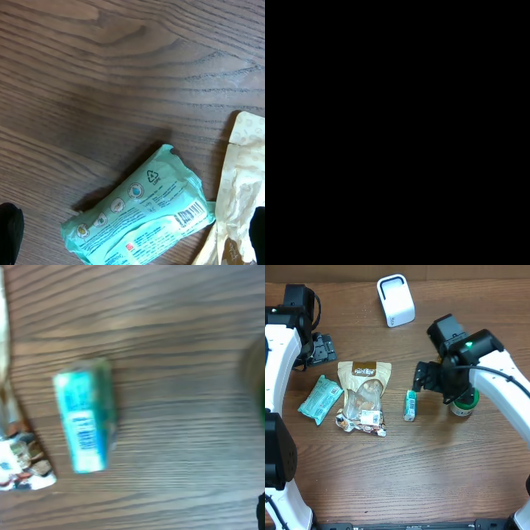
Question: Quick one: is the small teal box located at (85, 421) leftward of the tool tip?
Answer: yes

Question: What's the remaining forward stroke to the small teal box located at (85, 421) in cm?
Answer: 8.3 centimetres

